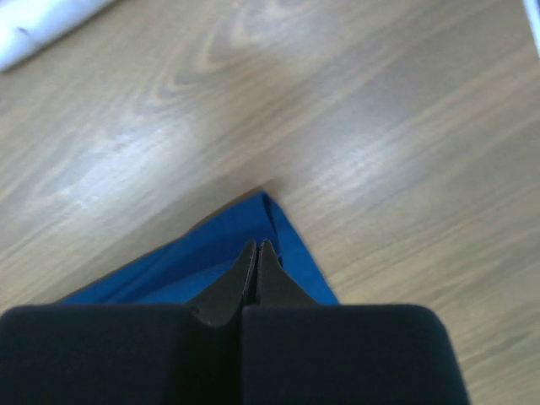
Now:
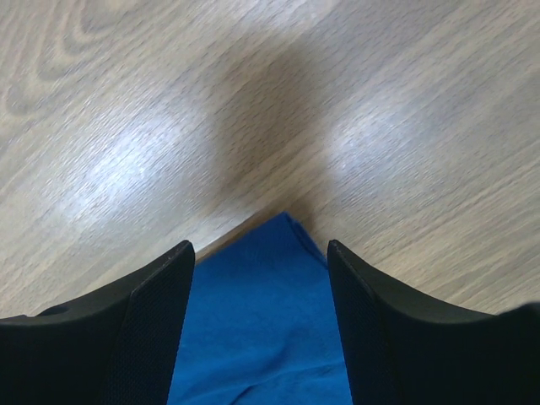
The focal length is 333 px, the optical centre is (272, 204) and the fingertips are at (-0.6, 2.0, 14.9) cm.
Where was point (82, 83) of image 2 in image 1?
[165, 120]
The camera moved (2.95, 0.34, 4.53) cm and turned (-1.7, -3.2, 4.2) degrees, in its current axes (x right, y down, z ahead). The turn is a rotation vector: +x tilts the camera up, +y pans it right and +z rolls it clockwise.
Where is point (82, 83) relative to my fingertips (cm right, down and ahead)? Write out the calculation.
In image 1: (165, 120)
Lens distortion: small
With the camera's turn undone = (165, 120) rotated by (1.7, 3.2, -4.2) degrees = (178, 118)
Shift in x = 178 - 82 = 96 px
Pixels from centre = 178 - 272 = -94 px
Depth = (focal length × move right - pixels from centre × move ahead) / shift = (333 × 2.95 - (-94) × 4.53) / 96 = (982.35 - (-425.82)) / 96 = 1408.17 / 96 = 14.7 cm
Right of the camera = (x - centre x) × depth / focal length = (82 - 272) × 14.7 / 333 = -8.4 cm
Down from the camera = (y - centre y) × depth / focal length = (83 - 204) × 14.7 / 333 = -5.3 cm
Offset = (right, down, depth) - fingertips = (-8.4, -5.3, 14.7) - (-0.6, 2.0, 14.9) = (-7.8, -7.3, -0.2) cm
Would closing now pinch that exact spot? no
